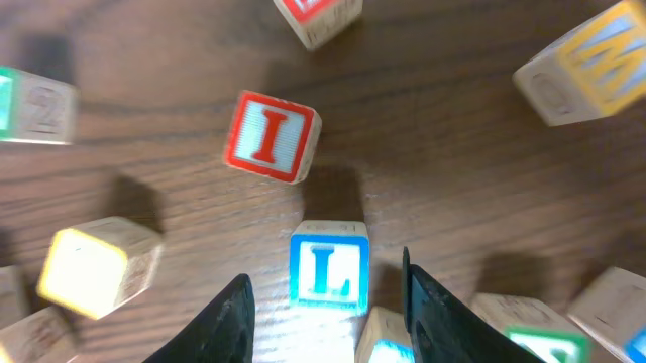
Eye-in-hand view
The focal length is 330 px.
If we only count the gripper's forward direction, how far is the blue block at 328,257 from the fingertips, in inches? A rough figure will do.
1 inch
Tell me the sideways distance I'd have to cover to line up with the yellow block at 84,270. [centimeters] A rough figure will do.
10 centimeters to the left
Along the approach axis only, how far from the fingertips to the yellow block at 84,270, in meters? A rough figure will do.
0.03 meters
